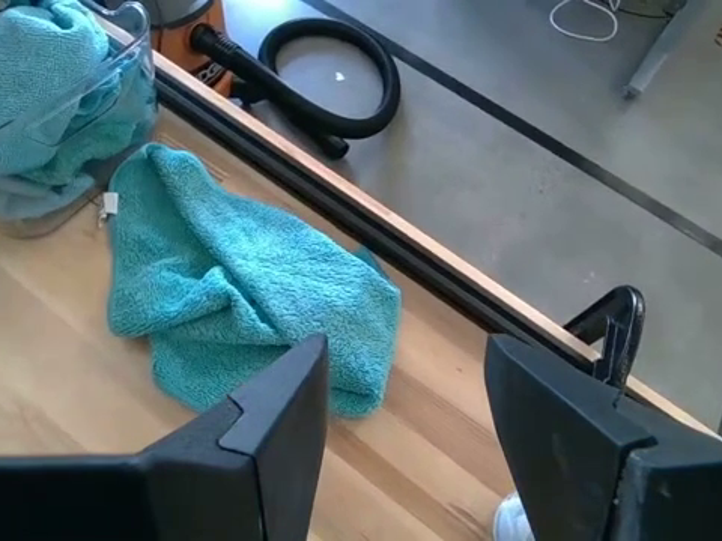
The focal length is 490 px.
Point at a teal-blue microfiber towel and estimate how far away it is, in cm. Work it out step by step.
Position in the image: (236, 283)
Edge pixels: (180, 401), (291, 215)
Size in the image = √((291 - 180)² + (401 - 215)²) = 217 px
True size ≈ 15.7 cm
Distance = focal length · true size / size in the image = 490 · 15.7 / 217 = 35.5 cm
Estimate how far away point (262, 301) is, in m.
0.325
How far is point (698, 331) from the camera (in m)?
1.486
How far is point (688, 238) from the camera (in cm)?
167.0
